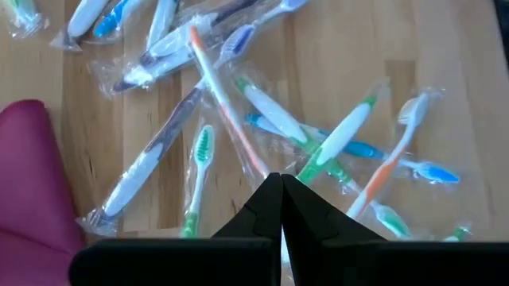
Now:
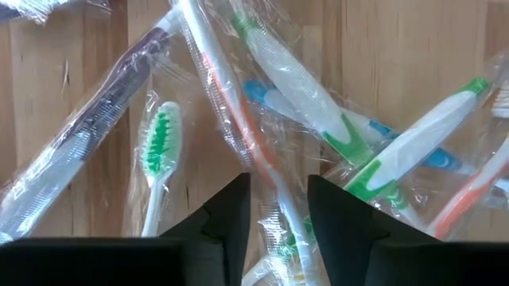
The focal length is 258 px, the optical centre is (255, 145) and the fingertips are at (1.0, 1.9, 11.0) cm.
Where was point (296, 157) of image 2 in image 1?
[279, 155]
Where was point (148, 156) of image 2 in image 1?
[197, 152]
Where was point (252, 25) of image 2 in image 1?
[246, 83]
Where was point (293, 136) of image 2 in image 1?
[276, 143]
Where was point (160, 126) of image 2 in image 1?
[204, 136]
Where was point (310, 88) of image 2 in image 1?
[280, 112]
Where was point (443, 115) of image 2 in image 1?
[352, 118]
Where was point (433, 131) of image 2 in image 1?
[349, 127]
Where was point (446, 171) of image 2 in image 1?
[374, 159]
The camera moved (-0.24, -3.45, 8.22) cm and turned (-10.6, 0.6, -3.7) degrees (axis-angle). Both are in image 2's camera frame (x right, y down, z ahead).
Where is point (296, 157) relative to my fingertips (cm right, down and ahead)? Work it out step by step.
In image 1: (279, 155)
Lens distortion: small
Corrected for the turn = (279, 155) rotated by (10.6, -0.6, 3.7) degrees = (277, 109)
Shift in y = 109 - 157 = -48 px
Pixels from centre = 109 - 145 = -36 px
Depth = (focal length · move down - pixels from centre · move ahead) / shift = (258 · (-3.45) - (-36) · 8.22) / (-48) = (-890.1 - (-295.92)) / (-48) = -594.18 / (-48) = 12.4 cm
Right of the camera = (x - centre x) · depth / focal length = (296 - 255) · 12.4 / 258 = 2.0 cm
Down from the camera = (y - centre y) · depth / focal length = (157 - 145) · 12.4 / 258 = 0.6 cm
From the fingertips = (right, down, depth) - fingertips = (2.0, 0.6, 12.4) - (1.0, 1.9, 11.0) = (1.0, -1.3, 1.4) cm
Between the fingers? no
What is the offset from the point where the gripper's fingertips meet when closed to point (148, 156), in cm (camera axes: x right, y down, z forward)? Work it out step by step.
In image 1: (197, 152)
Lens distortion: small
Corrected for the turn = (197, 152) rotated by (10.6, -0.6, 3.7) degrees = (195, 100)
Shift in y = 100 - 156 = -56 px
Pixels from centre = 100 - 145 = -45 px
Depth = (focal length · move down - pixels from centre · move ahead) / shift = (258 · (-3.45) - (-45) · 8.22) / (-56) = (-890.1 - (-369.9)) / (-56) = -520.2 / (-56) = 9.3 cm
Right of the camera = (x - centre x) · depth / focal length = (148 - 255) · 9.3 / 258 = -3.9 cm
Down from the camera = (y - centre y) · depth / focal length = (156 - 145) · 9.3 / 258 = 0.4 cm
From the fingertips = (right, down, depth) - fingertips = (-3.9, 0.4, 9.3) - (1.0, 1.9, 11.0) = (-4.9, -1.5, -1.7) cm
Between the fingers? no
